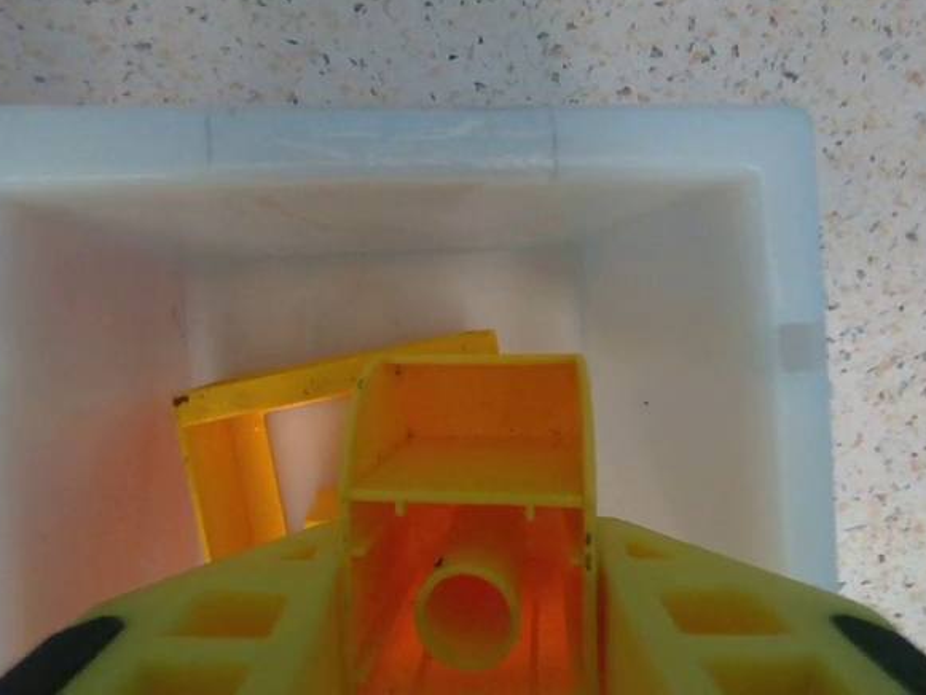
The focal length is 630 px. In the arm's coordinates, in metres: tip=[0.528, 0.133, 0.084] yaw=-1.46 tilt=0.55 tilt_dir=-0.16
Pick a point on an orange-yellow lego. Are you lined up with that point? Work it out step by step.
Orange-yellow lego: at (467, 455)
Where the gripper would land: (470, 550)
Offset right in the image ≈ 0.000 m
Offset up in the image ≈ 0.014 m
Image right, in the arm's axes = (cos(yaw), sin(yaw)) = (cos(-1.46), sin(-1.46)) = (0.111, -0.994)
Image up, in the arm's axes = (-sin(yaw), cos(yaw)) = (0.994, 0.111)
Move = offset right × image right + offset up × image up = 0.000 × (0.111, -0.994) + 0.014 × (0.994, 0.111) = (0.014, 0.002) m
Target = tip + move = (0.528, 0.133) + (0.014, 0.002) = (0.542, 0.135) m
Length of the move = √(0.014² + 0.002²) = 0.014 m
Lined up (within 0.02 m)? 0.014 < 0.02, so yes
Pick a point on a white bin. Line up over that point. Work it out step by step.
White bin: at (380, 137)
Where the gripper would land: (470, 550)
Offset right in the image ≈ -0.013 m
Offset up in the image ≈ 0.057 m
Image right, in the arm's axes = (cos(yaw), sin(yaw)) = (cos(-1.46), sin(-1.46)) = (0.111, -0.994)
Image up, in the arm's axes = (-sin(yaw), cos(yaw)) = (0.994, 0.111)
Move = offset right × image right + offset up × image up = -0.013 × (0.111, -0.994) + 0.057 × (0.994, 0.111) = (0.055, 0.019) m
Target = tip + move = (0.528, 0.133) + (0.055, 0.019) = (0.583, 0.152) m
Length of the move = √(0.055² + 0.019²) = 0.058 m
Lined up to begin with (within 0.02 m)? 0.058 ≥ 0.02, so no
